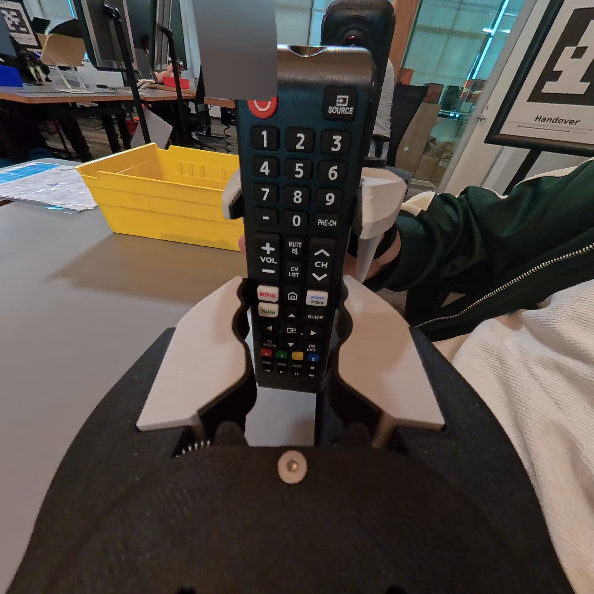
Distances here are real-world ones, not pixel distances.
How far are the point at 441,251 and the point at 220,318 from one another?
35.7 centimetres

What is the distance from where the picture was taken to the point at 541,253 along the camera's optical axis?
0.957 ft

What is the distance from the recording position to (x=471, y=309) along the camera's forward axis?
1.034 feet

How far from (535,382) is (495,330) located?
74 millimetres

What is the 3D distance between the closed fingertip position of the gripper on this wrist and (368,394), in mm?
87

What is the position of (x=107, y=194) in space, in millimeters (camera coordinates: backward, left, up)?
(-369, 280, 152)

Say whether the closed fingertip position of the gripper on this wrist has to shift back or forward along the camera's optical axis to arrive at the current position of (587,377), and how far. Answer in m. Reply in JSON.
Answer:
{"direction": "forward", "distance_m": 0.020}

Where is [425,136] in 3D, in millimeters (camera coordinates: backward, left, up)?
(-3589, -1847, 2310)

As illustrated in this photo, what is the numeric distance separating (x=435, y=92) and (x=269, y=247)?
6014 mm

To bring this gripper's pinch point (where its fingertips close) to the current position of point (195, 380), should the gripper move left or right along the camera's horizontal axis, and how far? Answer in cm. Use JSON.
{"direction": "left", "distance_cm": 2.8}

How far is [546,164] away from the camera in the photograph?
2.07 m

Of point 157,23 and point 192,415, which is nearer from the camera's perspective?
point 192,415

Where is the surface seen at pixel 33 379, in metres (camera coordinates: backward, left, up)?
(-0.221, 0.234, -0.073)

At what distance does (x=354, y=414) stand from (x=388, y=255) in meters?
0.21

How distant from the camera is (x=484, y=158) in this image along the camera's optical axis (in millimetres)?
2734

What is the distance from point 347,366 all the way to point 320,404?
0.622 ft

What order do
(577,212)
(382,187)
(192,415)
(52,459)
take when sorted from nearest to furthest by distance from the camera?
(192,415), (382,187), (52,459), (577,212)

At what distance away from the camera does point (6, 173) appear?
55.0 centimetres

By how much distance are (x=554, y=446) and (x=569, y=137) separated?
787 mm

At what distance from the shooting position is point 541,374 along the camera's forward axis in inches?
7.57

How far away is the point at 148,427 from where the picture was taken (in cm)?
6.1

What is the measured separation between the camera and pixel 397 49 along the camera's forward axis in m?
2.09

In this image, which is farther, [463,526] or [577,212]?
[577,212]

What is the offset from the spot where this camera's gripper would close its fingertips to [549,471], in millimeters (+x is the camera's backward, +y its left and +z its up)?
(-5, -153, -114)

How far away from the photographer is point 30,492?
0.17 m

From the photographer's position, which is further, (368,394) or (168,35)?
(168,35)

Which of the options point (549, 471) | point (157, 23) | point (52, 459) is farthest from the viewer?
point (157, 23)
